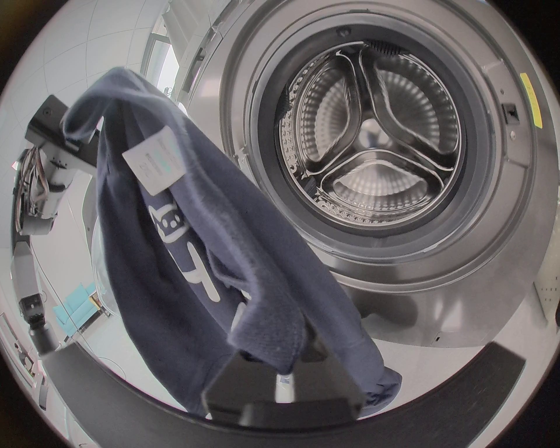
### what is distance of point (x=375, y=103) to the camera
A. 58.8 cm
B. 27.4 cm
B

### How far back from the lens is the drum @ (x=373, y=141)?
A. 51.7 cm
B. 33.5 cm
B

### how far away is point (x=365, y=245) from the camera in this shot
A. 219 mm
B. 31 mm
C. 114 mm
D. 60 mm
A

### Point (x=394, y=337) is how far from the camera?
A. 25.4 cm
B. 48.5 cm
A

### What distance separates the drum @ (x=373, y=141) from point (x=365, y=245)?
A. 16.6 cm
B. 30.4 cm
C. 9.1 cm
B

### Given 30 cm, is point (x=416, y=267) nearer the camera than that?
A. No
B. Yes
B

